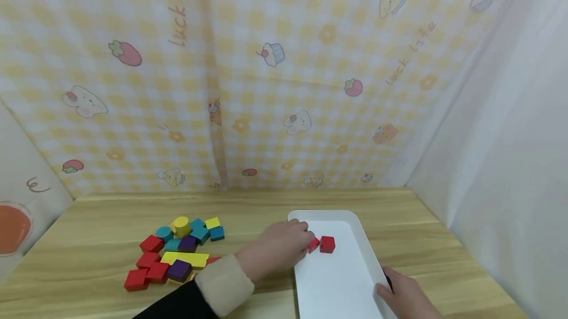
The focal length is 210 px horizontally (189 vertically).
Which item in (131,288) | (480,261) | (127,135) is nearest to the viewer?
(131,288)

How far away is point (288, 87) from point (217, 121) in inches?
7.07

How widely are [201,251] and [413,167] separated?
0.669m

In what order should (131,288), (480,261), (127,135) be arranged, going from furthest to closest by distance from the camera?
(480,261), (127,135), (131,288)

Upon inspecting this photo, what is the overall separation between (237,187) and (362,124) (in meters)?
0.404

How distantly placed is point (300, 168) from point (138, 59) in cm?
43.6

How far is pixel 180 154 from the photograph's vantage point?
503mm

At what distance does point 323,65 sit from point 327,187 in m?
0.405

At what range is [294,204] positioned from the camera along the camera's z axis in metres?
0.597

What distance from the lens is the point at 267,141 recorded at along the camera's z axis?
0.498 meters

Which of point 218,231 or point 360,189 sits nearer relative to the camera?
point 218,231

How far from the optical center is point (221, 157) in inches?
20.65

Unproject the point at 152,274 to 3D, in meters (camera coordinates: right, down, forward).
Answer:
(-0.249, 0.235, 0.381)

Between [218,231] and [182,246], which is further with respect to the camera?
[218,231]

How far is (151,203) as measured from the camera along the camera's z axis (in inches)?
21.95

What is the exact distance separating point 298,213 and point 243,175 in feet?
0.607

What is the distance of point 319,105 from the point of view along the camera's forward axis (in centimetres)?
47.3

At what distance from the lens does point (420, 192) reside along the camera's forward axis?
0.686 m

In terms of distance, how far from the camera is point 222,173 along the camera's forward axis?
0.564 m

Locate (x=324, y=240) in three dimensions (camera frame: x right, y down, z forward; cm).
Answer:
(8.8, 21.3, 48.8)

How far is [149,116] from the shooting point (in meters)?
0.422

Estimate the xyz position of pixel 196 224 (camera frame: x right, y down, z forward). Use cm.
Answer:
(-21.6, 17.2, 49.2)

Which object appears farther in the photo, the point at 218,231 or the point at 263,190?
the point at 263,190
